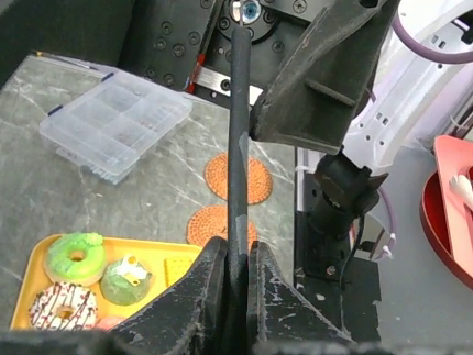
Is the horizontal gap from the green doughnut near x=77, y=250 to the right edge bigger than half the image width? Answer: yes
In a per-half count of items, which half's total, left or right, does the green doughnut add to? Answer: left
